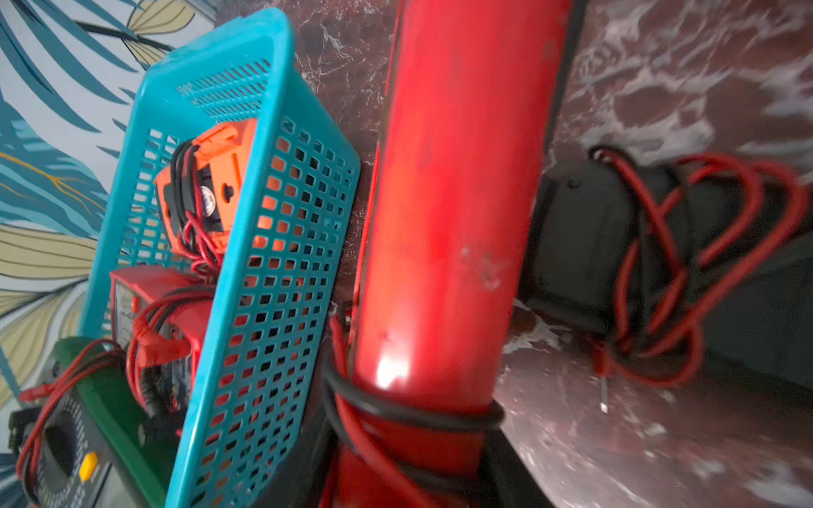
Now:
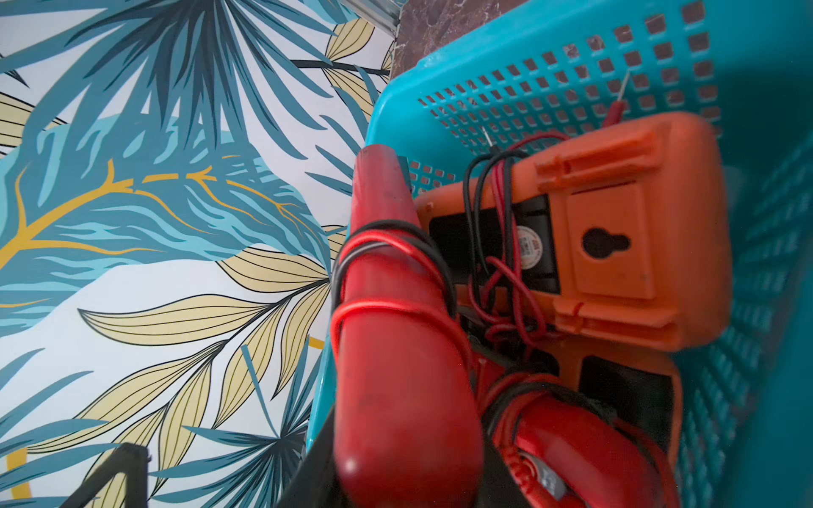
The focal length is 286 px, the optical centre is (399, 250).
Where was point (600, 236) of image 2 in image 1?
[226, 189]
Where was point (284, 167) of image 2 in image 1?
[65, 137]
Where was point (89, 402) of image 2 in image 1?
out of view
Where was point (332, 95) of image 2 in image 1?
[137, 70]
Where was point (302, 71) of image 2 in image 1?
[93, 37]
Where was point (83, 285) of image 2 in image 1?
out of view
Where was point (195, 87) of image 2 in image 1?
out of view
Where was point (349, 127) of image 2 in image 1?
hidden
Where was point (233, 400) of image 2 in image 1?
out of view
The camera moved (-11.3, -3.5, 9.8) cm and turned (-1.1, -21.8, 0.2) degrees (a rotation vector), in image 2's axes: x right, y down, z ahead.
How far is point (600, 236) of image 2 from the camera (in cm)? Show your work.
Same point in image 1: (226, 189)
Lens distortion: small
Corrected for the turn = (226, 189) rotated by (1.1, 21.8, -0.2) degrees = (351, 192)
Parallax in x = 351 - 600 = -249 px
Pixels from centre = 351 - 399 = -48 px
Depth = (focal length × move right - pixels from centre × move ahead) / parallax = (286 × (-11.3) - (-48) × 9.8) / (-249) = (-3231.8 - (-470.4)) / (-249) = -2761.4 / (-249) = 11.1 cm
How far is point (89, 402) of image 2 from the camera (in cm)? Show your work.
Same point in image 1: out of view, so can't triangulate
Depth ≈ 38.0 cm
